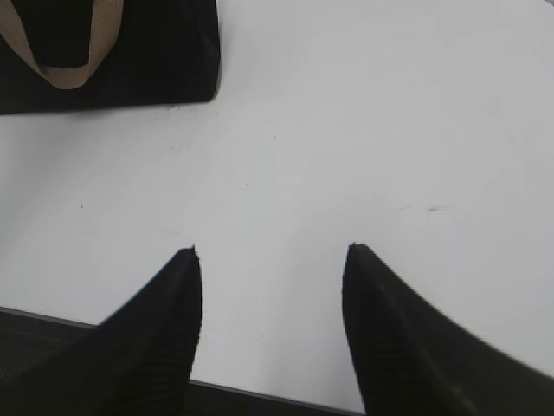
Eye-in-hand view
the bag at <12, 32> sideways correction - left: 23 cm
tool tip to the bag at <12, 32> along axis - 32 cm
